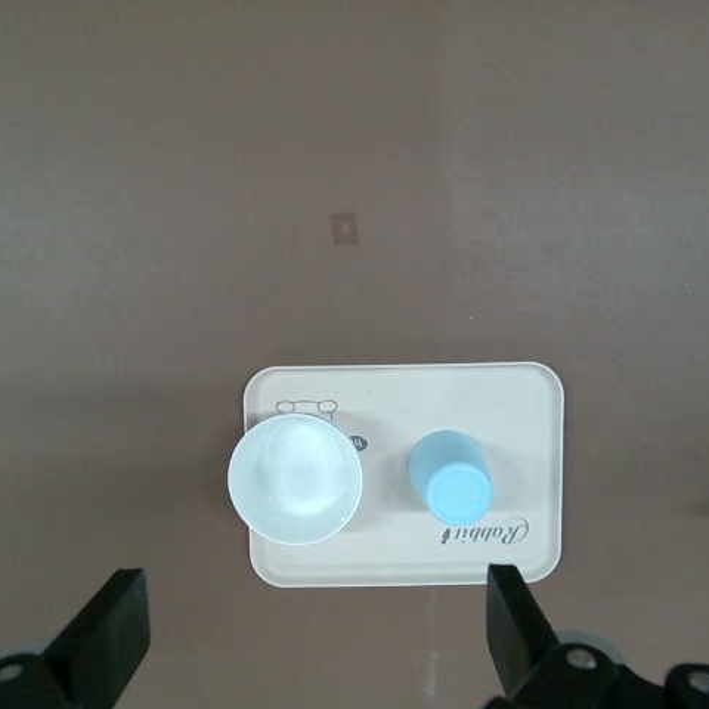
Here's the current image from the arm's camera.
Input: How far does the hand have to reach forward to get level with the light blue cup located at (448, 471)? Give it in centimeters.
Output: About 30.8 cm.
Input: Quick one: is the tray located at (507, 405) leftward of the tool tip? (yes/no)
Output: no
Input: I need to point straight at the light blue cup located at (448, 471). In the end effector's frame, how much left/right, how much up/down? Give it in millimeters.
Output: Shift 86 mm to the right and 57 mm down.
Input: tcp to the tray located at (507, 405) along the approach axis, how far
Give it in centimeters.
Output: That'd be 39.0 cm.
